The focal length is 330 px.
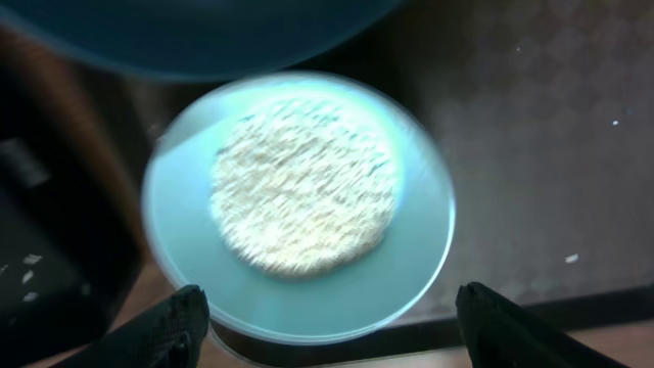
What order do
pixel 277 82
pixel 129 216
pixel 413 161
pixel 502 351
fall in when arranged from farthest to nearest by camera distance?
pixel 129 216
pixel 413 161
pixel 277 82
pixel 502 351

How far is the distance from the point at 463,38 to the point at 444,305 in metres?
0.15

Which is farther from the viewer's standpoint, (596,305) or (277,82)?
(596,305)

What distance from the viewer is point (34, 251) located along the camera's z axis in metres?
0.20

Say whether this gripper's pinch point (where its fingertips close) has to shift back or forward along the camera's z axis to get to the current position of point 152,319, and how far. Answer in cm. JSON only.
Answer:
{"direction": "back", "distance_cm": 2.5}

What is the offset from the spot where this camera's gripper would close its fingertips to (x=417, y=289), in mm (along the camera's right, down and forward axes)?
(39, 11, 46)

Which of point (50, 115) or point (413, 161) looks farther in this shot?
point (50, 115)

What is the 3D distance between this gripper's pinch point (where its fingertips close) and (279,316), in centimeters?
6.8

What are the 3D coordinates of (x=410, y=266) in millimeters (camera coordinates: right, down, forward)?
(37, 37, 150)

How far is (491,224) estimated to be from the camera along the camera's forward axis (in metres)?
0.18

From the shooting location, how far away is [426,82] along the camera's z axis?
0.491ft

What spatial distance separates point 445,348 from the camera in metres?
0.22

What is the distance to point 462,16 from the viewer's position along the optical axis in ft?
0.45

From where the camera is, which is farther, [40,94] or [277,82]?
[40,94]

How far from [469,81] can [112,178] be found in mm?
187

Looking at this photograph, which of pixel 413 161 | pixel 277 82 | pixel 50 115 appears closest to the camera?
pixel 277 82

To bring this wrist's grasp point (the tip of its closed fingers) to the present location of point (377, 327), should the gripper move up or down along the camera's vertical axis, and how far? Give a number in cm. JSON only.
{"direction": "down", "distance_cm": 2.9}

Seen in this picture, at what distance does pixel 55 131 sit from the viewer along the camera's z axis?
0.546 ft

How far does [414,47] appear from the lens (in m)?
0.14

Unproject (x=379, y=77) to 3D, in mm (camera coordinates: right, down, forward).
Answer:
(23, -48, 149)

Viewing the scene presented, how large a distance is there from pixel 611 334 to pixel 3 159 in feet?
1.13

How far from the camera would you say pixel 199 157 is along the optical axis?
0.13 meters

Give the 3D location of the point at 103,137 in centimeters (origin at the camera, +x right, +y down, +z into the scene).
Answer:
(-11.6, -2.4, 16.9)

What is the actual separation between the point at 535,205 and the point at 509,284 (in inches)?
2.07

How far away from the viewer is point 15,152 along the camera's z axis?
0.486 ft

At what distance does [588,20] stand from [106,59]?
18.3 cm

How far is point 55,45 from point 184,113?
42 mm
